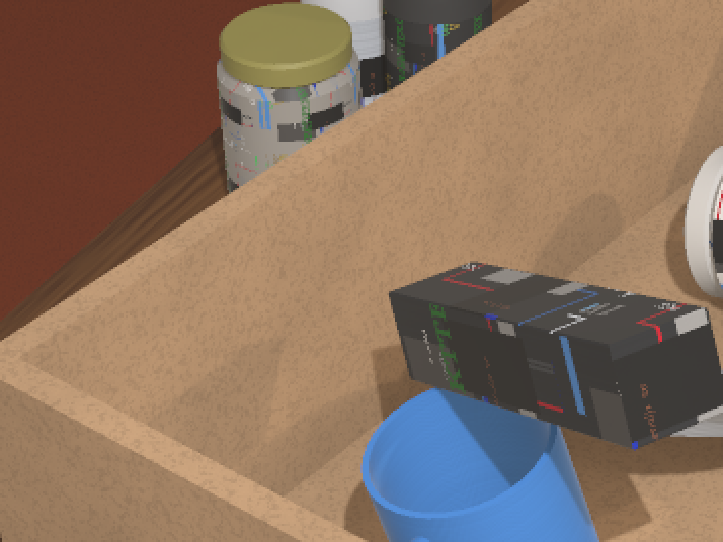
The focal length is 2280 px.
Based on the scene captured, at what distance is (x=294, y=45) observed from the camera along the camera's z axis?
122.3 centimetres

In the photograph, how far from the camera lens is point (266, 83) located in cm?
121.3

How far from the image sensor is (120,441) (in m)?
0.854

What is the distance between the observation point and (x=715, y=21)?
49.15 inches

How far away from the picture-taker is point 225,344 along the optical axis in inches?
39.51

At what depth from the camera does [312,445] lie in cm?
108.5

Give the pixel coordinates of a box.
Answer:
(564, 350)

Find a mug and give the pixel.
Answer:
(501,538)
